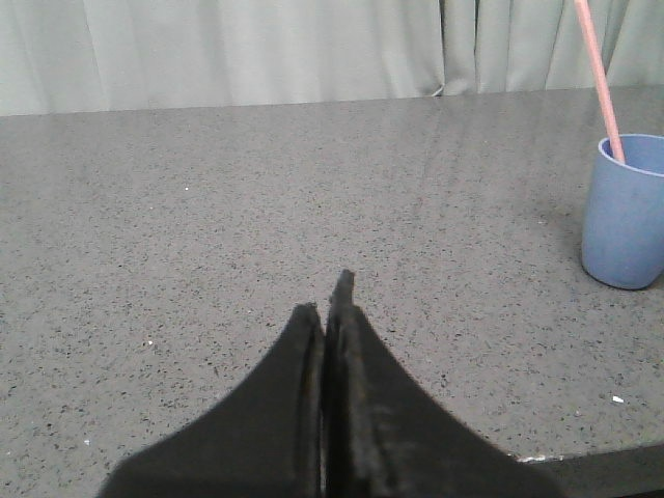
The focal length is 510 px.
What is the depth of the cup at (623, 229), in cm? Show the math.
True size ≈ 12.0 cm
Opposite edges: (623, 135), (623, 287)
Size in the image = 287 - 135 = 152 px
Depth = focal length * true size / size in the image = 510 * 12.0 / 152 = 40.3 cm
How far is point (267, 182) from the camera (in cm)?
57.7
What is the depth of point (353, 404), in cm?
7.9
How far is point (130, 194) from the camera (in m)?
0.552
